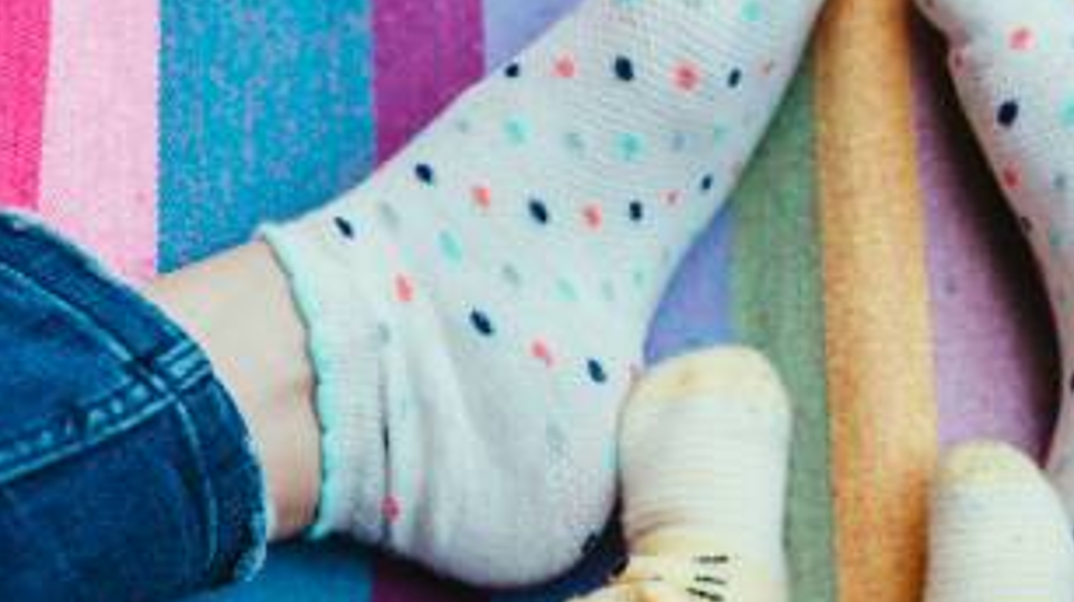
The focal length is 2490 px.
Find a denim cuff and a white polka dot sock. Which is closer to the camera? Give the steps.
Denim cuff: at (152, 372), depth ≈ 64.2 cm
White polka dot sock: at (550, 232), depth ≈ 73.8 cm
Compare the depths: 64.2 < 73.8
Closer to the camera: denim cuff
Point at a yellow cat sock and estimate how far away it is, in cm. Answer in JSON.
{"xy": [704, 530], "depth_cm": 71.5}
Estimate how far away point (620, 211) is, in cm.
74.6
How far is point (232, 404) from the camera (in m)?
0.656
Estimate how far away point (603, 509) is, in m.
0.735
